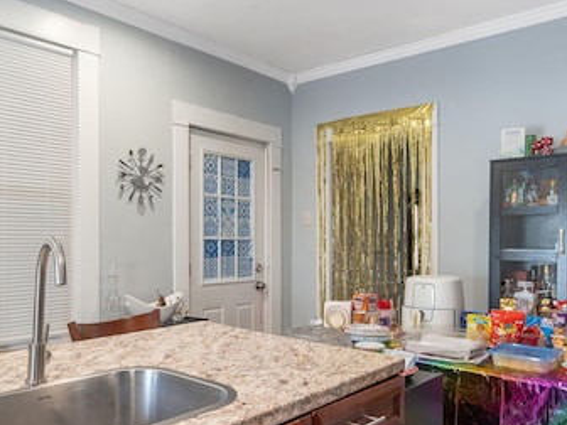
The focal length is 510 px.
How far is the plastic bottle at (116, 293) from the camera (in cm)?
308.2
